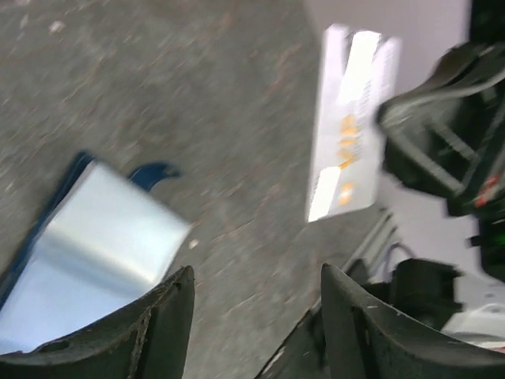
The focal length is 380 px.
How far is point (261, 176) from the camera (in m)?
0.454
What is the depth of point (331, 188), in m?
0.188
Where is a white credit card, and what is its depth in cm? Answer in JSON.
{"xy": [359, 61], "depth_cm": 16.8}
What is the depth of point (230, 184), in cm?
40.8
